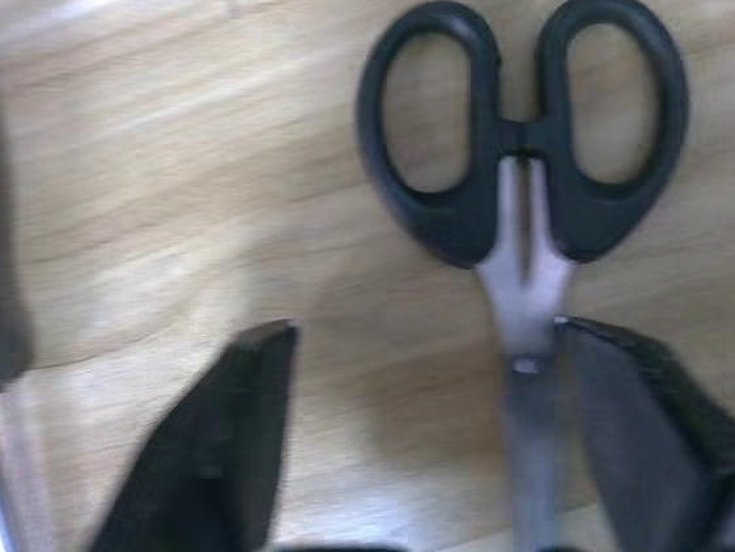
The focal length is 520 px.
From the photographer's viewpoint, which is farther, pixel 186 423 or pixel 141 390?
pixel 141 390

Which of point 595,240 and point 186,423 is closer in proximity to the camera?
point 186,423

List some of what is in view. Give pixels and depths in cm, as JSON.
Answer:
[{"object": "scissors", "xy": [526, 199], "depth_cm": 10.9}]

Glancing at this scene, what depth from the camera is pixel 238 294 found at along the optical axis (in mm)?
122

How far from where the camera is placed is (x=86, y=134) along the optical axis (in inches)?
5.02

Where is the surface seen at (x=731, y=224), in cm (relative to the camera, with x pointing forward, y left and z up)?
(10.6, -7.7, 1.1)

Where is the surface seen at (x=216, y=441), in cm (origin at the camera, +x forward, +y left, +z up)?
(6.8, 2.0, -2.2)

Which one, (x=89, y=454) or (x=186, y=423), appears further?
(x=89, y=454)

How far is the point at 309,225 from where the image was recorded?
119 millimetres

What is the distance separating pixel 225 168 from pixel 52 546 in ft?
0.341

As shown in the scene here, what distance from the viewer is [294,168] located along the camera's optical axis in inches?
4.70

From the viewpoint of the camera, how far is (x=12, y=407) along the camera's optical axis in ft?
0.428

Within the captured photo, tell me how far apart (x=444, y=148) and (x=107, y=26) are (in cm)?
8.6

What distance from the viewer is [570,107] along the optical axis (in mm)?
105

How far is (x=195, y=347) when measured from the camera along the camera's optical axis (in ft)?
0.403

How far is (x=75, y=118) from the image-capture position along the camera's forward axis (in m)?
0.128

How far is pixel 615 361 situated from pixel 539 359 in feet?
0.088

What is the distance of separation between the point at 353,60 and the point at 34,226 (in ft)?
0.288
